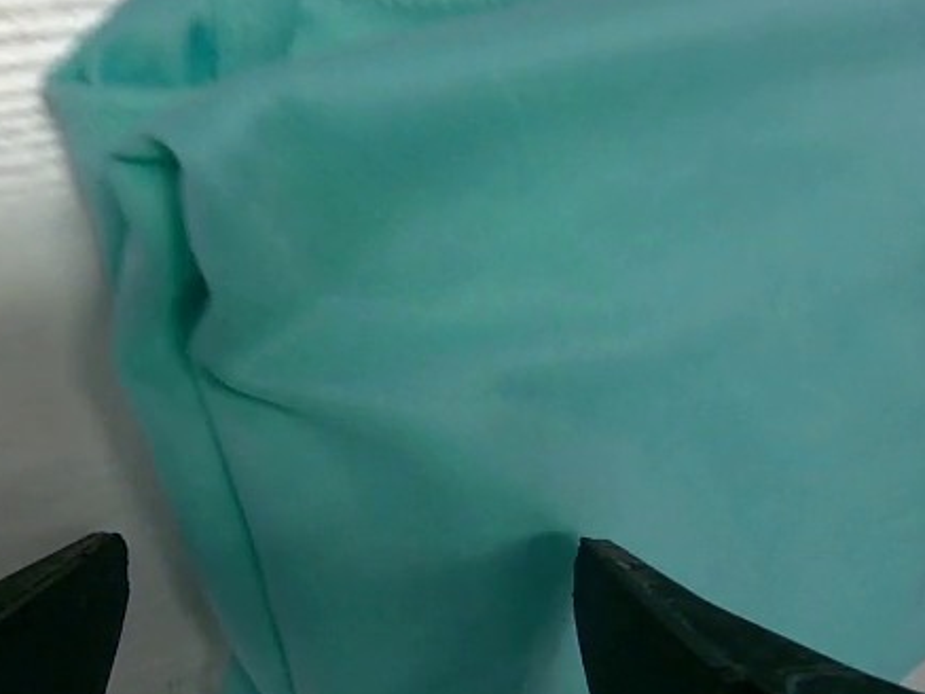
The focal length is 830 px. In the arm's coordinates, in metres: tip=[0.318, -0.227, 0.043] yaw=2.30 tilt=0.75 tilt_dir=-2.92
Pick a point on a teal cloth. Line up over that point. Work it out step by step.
Teal cloth: at (511, 252)
Spot straight below the gripper: (345, 556)
Gap right in the image ~ 0.034 m
Gap up in the image ~ 0.053 m
Image right, in the arm's axes = (cos(yaw), sin(yaw)) = (cos(2.30), sin(2.30)) = (-0.666, 0.746)
Image up, in the arm's axes = (-sin(yaw), cos(yaw)) = (-0.746, -0.666)
Move = gap right * image right + gap up * image up = 0.034 * (-0.666, 0.746) + 0.053 * (-0.746, -0.666) = (-0.062, -0.010) m
Goal = tip + move = (0.318, -0.227) + (-0.062, -0.010) = (0.256, -0.237) m
Length of the move = sqrt((-0.062)**2 + (-0.010)**2) = 0.063 m
Lined up before moving (within 0.02 m)? 0.063 >= 0.02, so no
